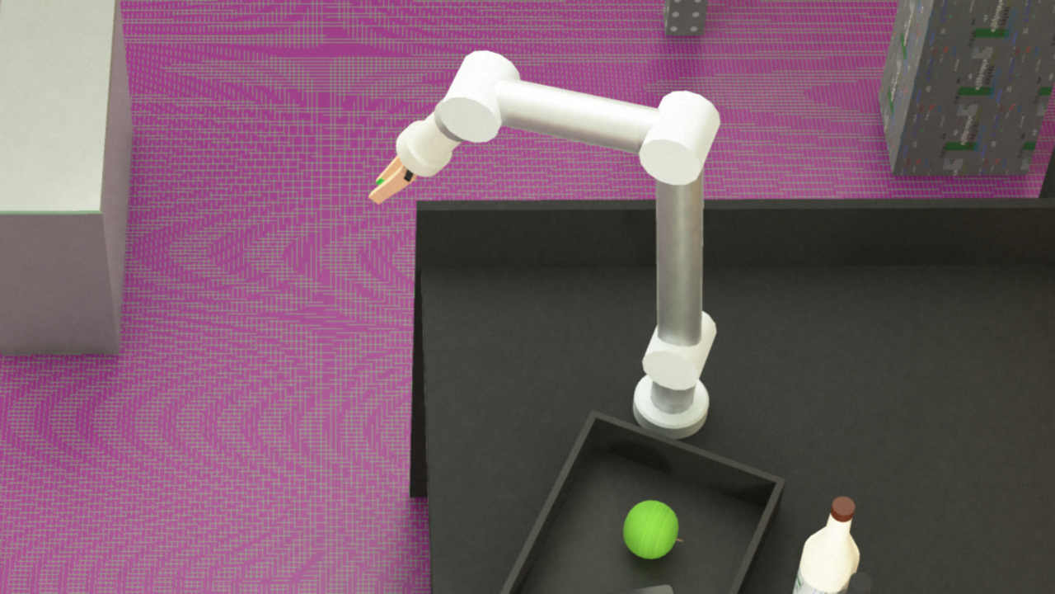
Question: Which one is deeper in the image, pixel column 413, row 474 or pixel column 762, row 516?
a: pixel column 413, row 474 b: pixel column 762, row 516
Answer: a

Question: Estimate the distance between the camera and the bottle at column 829, row 554.
a: 3.47 m b: 1.78 m
Answer: a

Question: What's the camera depth reading for pixel column 871, row 542?
a: 5.63 m b: 2.50 m c: 8.45 m d: 3.75 m
Answer: d

